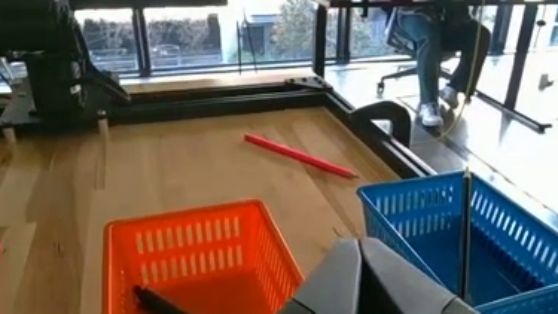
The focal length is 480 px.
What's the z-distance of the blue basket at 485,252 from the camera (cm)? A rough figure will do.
The blue basket at 485,252 sits about 39 centimetres away.
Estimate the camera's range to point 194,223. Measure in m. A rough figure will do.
Maybe 0.36 metres.
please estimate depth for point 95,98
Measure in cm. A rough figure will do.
Depth: 67 centimetres.
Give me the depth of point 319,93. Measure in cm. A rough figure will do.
I'd say 74 centimetres.
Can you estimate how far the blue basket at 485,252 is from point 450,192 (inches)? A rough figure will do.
I get 2 inches.
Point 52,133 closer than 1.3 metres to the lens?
Yes.
